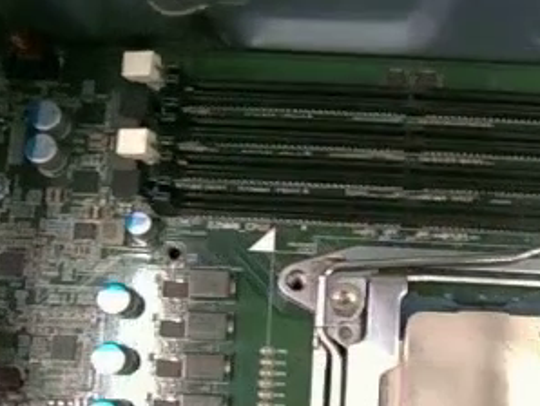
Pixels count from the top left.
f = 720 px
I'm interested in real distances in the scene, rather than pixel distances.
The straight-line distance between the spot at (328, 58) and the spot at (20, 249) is 9.6 centimetres.
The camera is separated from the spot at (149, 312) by 18.4 centimetres.
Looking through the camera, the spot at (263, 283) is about 18.4 centimetres away.
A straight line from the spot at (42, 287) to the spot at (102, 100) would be 5.2 centimetres long.
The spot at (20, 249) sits 19.1 centimetres from the camera.
